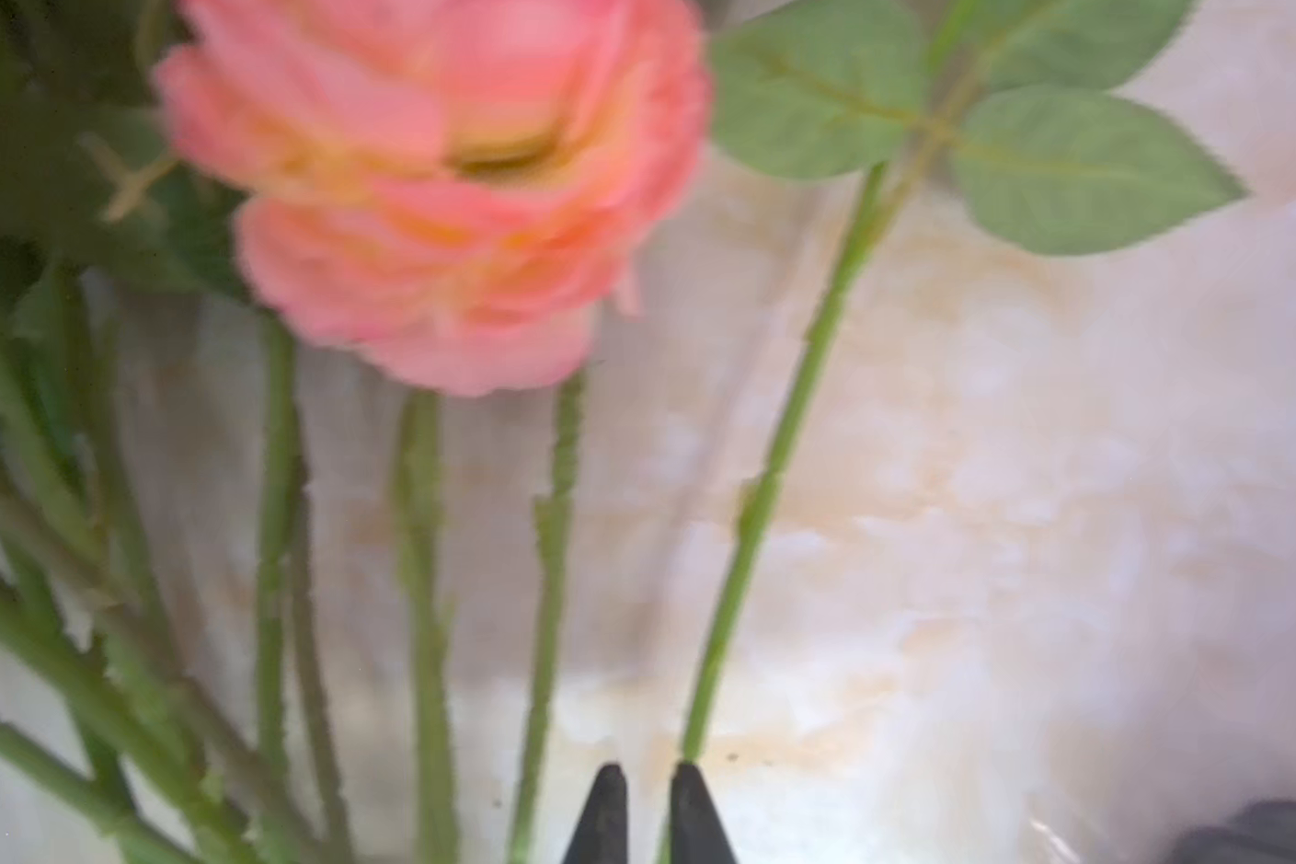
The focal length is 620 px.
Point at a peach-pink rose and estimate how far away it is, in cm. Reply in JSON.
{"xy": [438, 77], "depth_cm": 6.6}
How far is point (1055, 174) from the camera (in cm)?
12.2
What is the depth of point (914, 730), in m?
0.139
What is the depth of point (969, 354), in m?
0.143
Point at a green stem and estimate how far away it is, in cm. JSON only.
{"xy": [517, 841], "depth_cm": 13.5}
